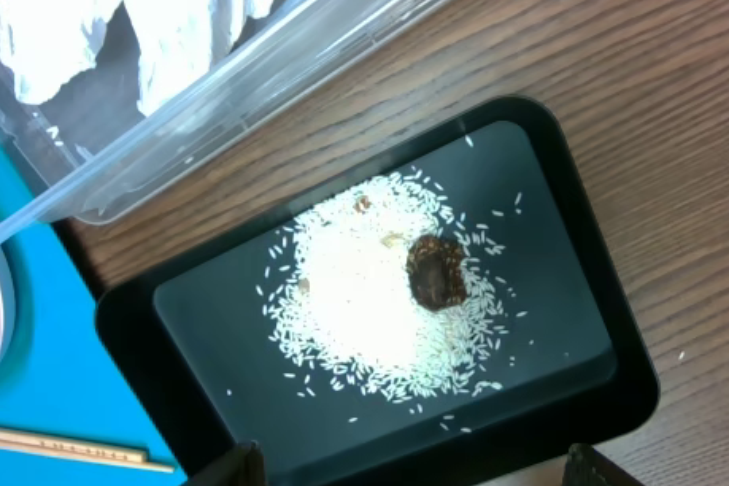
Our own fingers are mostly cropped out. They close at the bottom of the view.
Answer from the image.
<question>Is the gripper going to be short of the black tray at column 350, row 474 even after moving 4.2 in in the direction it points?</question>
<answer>Yes.</answer>
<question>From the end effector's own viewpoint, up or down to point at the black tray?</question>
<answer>Down.</answer>
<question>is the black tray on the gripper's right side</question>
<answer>No.</answer>
